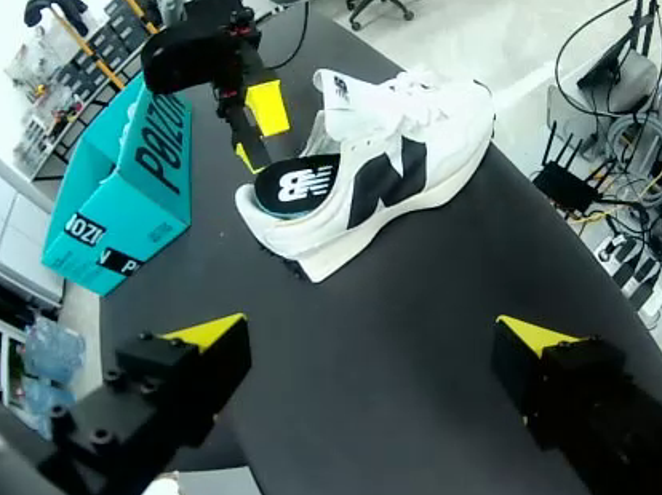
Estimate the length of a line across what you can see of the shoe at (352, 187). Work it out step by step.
Physical span ≈ 23.2 cm
Edges: (301, 264), (424, 79)
Apparent span = √((424 - 301)² + (264 - 79)²) = 222 px
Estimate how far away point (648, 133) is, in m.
0.727
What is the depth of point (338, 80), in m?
0.282
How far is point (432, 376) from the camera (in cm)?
26.2
